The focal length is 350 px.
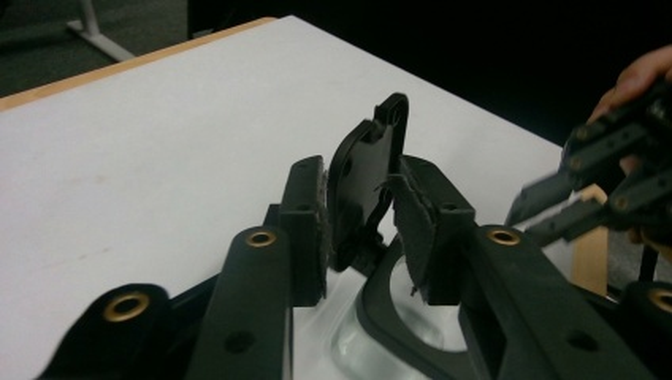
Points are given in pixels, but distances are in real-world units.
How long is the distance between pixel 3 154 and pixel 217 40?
294mm

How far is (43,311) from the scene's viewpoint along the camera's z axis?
0.208 metres

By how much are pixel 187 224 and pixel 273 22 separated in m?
0.424

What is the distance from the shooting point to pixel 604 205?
17.9 centimetres

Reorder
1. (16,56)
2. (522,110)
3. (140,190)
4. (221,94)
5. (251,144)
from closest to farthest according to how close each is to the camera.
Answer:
(140,190) < (251,144) < (221,94) < (522,110) < (16,56)

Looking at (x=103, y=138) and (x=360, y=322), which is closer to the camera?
(x=360, y=322)

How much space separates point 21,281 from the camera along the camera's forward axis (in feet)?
0.709

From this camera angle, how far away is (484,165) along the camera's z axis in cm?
41.7

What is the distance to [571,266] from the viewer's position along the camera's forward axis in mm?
331

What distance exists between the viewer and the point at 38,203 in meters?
0.253

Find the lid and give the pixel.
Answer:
(368, 174)

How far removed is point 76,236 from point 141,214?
1.70 inches

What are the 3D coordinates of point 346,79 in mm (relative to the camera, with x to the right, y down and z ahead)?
(14, -155, 484)

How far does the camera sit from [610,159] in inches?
7.68

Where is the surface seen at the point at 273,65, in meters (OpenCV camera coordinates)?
(-0.085, -0.169, 0.466)

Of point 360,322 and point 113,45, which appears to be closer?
point 360,322

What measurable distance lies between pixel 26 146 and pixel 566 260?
498 mm

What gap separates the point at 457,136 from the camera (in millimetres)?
447
